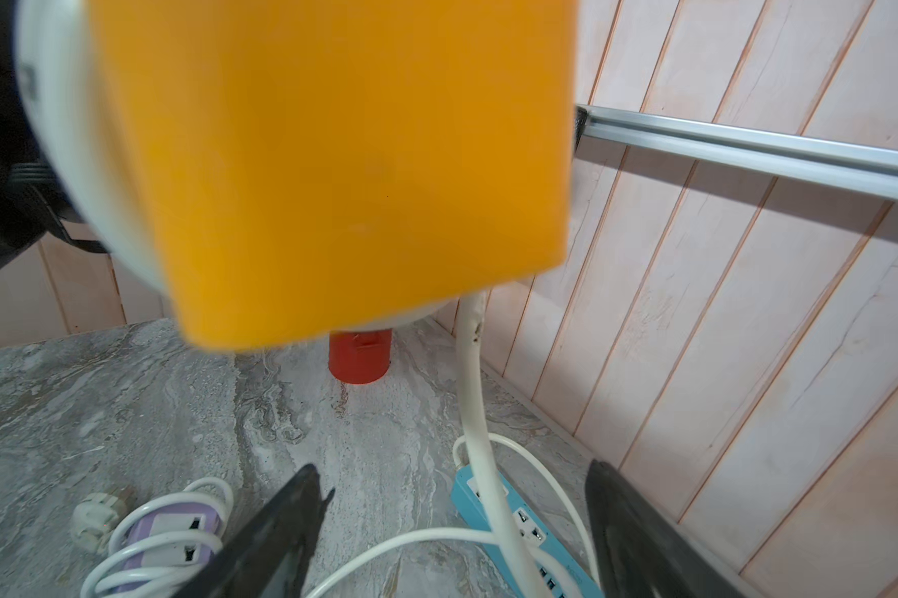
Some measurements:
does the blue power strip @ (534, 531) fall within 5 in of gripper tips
No.
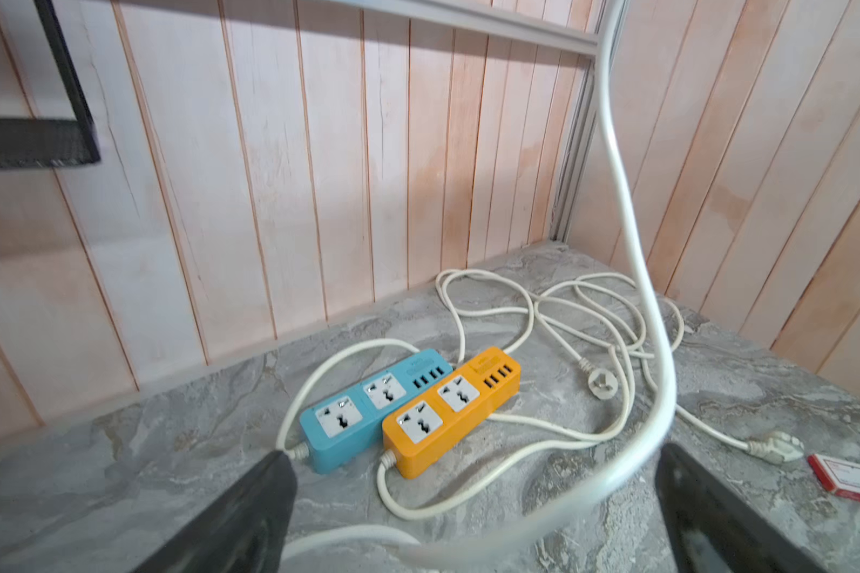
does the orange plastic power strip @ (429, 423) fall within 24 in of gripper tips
Yes.
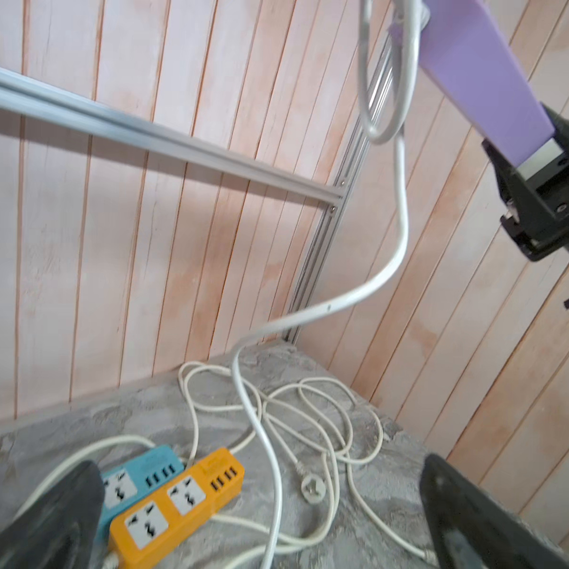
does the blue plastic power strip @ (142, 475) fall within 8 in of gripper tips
No.
